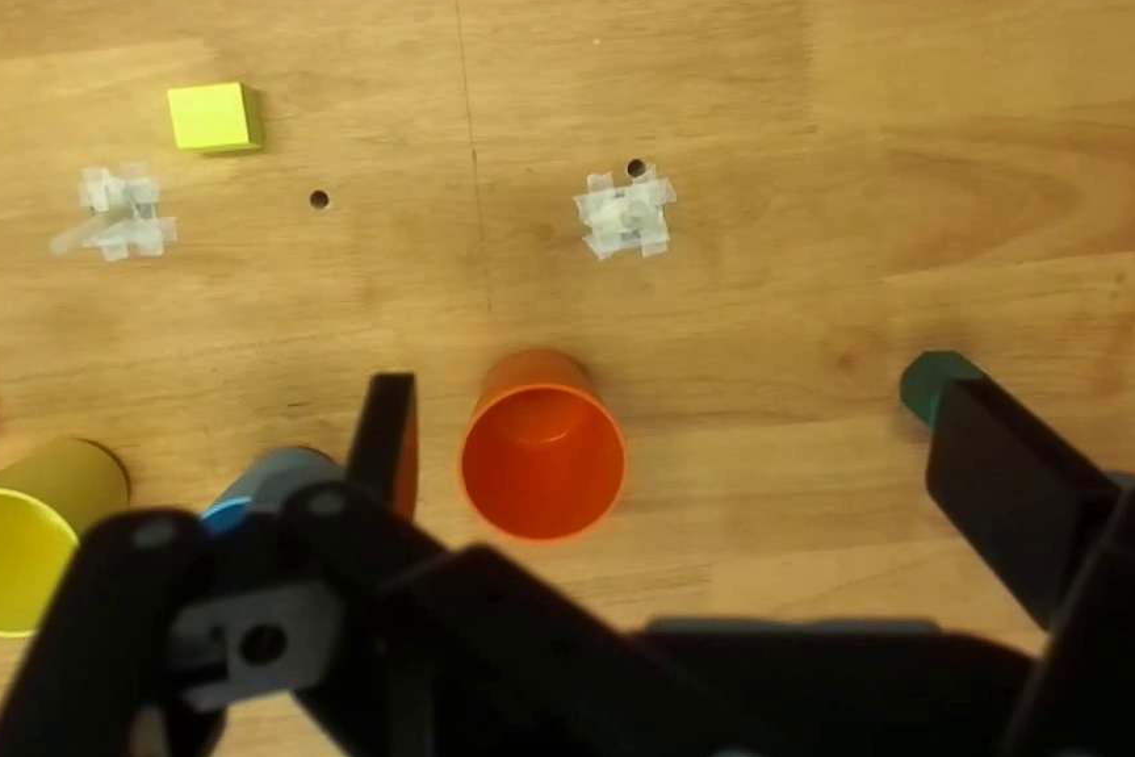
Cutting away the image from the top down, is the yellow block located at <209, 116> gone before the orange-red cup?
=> yes
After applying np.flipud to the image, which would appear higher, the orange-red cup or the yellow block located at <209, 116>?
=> the orange-red cup
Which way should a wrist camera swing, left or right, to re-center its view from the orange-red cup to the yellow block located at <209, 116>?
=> left
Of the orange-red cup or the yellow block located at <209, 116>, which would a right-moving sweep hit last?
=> the orange-red cup
